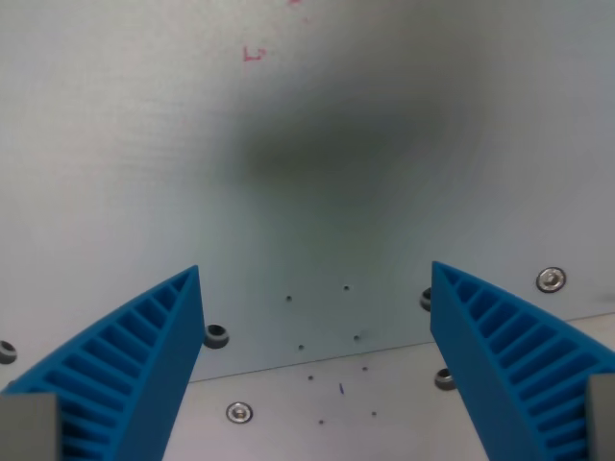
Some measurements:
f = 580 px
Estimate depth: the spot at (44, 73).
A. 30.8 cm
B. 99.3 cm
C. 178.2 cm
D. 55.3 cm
A. 30.8 cm

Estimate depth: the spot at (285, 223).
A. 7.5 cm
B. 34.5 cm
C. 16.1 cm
B. 34.5 cm

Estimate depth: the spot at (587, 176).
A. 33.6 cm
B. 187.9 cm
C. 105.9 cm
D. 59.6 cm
A. 33.6 cm

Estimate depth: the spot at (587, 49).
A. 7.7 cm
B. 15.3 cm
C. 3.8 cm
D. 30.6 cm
D. 30.6 cm

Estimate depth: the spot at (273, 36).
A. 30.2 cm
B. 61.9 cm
A. 30.2 cm

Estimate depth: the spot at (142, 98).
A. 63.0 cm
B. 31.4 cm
B. 31.4 cm

